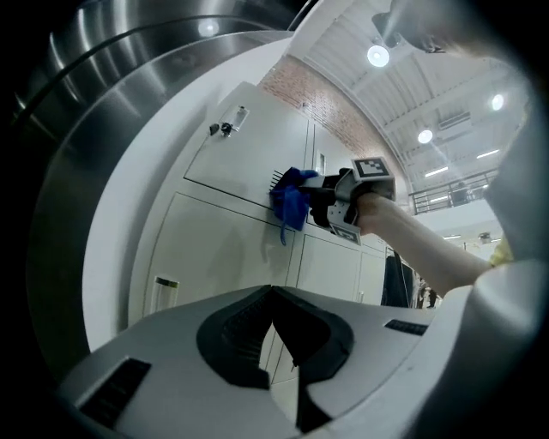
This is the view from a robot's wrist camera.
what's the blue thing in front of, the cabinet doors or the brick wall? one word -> Cabinet
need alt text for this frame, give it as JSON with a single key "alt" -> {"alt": "Fisheye wrist-camera view of a person's arm with a gripper device holding a blue item in front of pale cabinet doors"}
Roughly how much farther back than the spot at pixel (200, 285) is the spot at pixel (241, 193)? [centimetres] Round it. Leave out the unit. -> 7
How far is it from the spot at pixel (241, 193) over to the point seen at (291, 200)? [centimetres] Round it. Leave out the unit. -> 10
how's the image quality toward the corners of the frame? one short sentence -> The corners are dark and vignetted from the fisheye lens.
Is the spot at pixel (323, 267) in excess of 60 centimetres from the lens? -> No.
